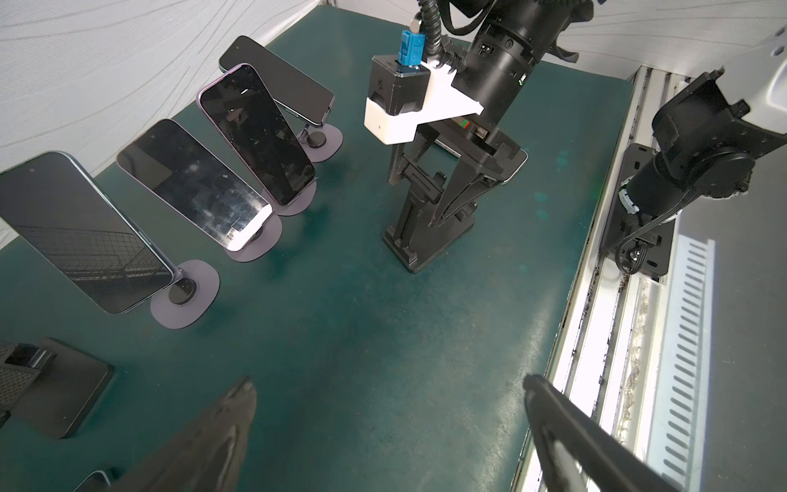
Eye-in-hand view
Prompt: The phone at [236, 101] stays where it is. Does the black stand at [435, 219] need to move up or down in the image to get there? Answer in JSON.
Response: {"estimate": "up"}

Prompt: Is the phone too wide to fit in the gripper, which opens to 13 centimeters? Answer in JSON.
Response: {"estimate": false}

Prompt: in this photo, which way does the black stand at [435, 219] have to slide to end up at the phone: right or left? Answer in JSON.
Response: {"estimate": "left"}

